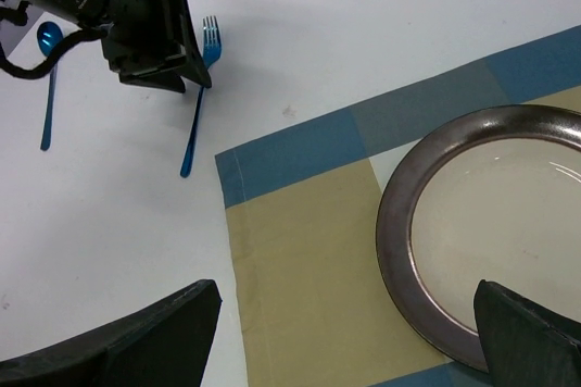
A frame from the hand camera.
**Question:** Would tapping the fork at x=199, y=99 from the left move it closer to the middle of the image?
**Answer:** Yes

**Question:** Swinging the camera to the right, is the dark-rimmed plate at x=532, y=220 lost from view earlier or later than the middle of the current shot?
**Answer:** Later

